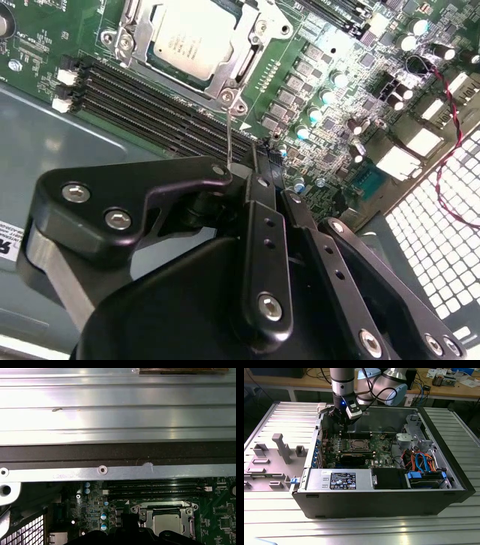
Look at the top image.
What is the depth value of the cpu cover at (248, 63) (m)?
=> Somewhere near 0.184 metres.
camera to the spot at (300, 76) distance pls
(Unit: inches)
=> 7.4 inches or so.
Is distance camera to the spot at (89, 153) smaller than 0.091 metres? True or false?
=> False.
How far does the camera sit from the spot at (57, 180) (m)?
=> The spot at (57, 180) sits about 0.072 metres away.
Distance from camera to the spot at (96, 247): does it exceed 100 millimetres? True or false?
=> False.
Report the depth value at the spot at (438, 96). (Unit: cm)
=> It's about 18.0 centimetres away.
